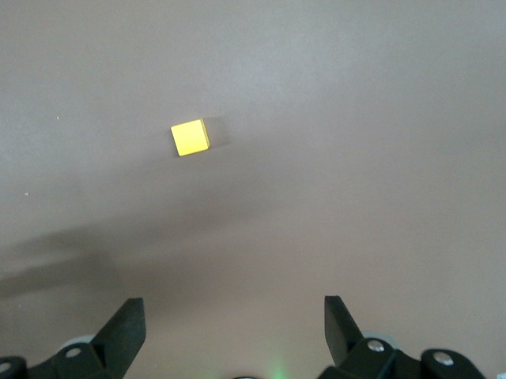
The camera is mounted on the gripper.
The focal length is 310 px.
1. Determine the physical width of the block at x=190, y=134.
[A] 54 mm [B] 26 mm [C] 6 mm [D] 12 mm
A
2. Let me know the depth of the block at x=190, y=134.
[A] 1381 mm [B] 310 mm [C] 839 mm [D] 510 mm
D
